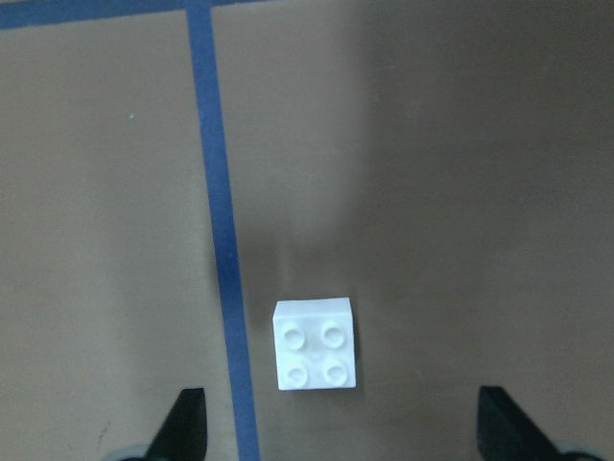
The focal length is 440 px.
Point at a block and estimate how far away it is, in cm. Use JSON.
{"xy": [312, 328], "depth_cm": 18.1}
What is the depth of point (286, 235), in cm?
19.0
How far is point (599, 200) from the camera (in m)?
0.181
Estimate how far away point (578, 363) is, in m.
0.193
